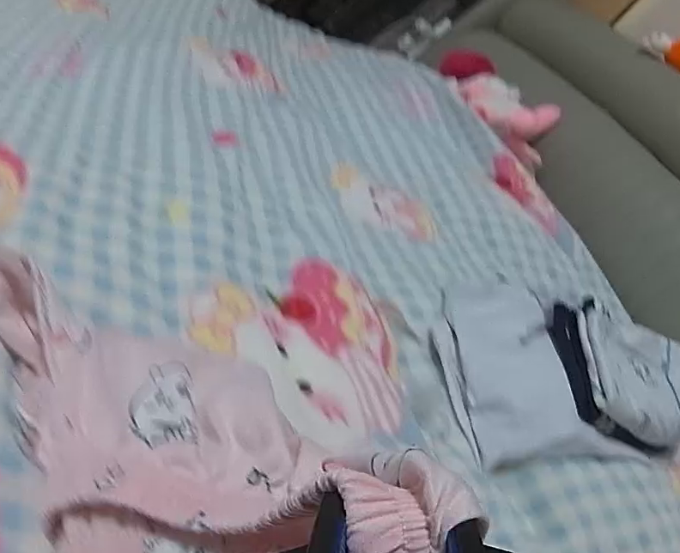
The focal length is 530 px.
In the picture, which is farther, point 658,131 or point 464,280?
point 658,131

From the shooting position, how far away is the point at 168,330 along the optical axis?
0.334m

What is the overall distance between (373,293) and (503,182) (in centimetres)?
46.8

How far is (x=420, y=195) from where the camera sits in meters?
0.756

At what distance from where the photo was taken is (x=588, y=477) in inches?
16.11

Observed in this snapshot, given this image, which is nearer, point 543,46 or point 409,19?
point 543,46

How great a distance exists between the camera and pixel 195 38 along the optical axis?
0.781 metres

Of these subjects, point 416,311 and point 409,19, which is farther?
point 409,19

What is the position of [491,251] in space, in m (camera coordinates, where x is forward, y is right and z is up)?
(0.716, 0.209, 0.039)

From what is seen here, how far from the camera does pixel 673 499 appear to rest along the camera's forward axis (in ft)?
1.415

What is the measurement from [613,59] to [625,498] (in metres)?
1.063

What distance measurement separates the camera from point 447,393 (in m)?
0.462

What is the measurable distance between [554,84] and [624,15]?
0.433 meters

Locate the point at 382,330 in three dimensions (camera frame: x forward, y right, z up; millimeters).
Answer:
(473, 38, -48)

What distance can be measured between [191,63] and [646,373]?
71.7 cm

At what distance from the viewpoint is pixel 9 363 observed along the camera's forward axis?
242mm

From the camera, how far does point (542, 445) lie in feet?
1.347
